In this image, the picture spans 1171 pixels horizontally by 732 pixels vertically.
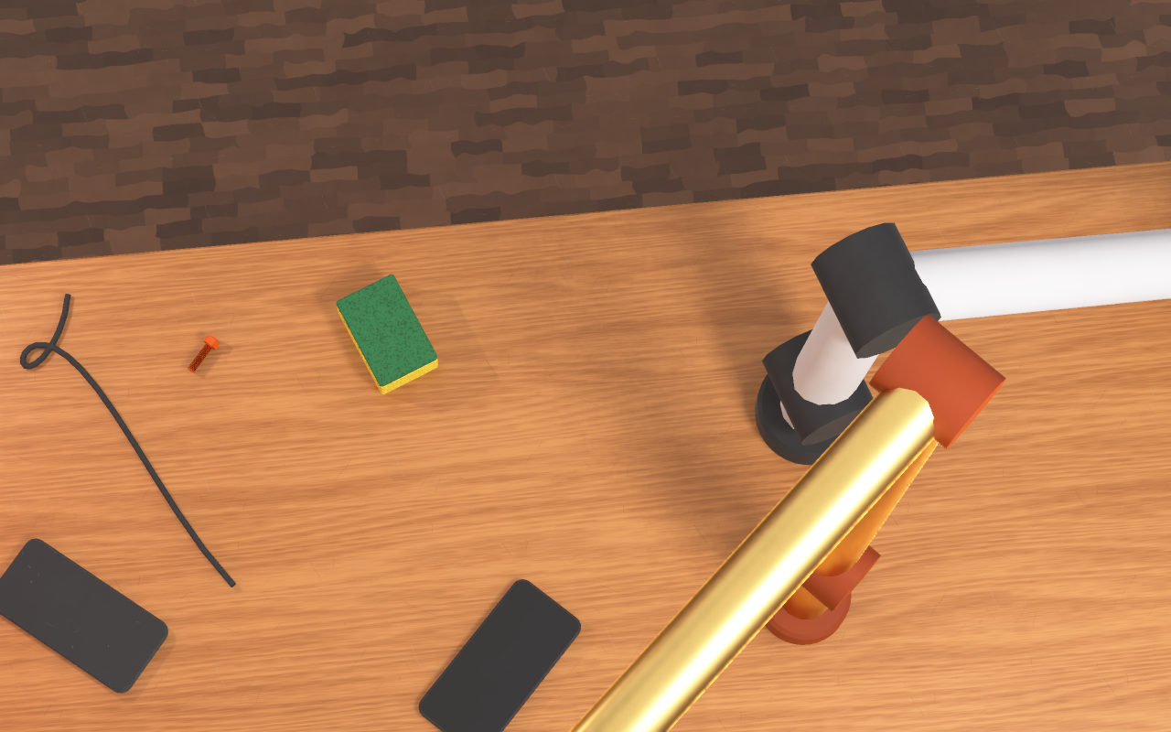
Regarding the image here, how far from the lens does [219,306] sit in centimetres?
248.3

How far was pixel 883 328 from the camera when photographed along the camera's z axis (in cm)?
208.0

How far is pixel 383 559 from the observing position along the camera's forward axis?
95.33 inches

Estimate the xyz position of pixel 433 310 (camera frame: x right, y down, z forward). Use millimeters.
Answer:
(-143, -52, 2487)

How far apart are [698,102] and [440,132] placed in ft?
1.116

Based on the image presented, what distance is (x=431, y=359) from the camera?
2439 millimetres

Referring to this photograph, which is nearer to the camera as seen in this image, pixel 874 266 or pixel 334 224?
pixel 874 266

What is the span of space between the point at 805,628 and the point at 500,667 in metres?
0.277

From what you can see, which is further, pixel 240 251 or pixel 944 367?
pixel 240 251

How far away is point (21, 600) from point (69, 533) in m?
0.075

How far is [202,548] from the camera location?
2414 millimetres

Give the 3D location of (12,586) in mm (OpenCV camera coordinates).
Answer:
(-521, 201, 2398)

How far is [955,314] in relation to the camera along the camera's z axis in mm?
2133

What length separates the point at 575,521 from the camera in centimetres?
243.5

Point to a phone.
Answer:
[80,616]

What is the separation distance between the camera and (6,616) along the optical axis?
2391 mm

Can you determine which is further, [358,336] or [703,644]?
[358,336]

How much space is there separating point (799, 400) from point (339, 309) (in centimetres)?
44.0
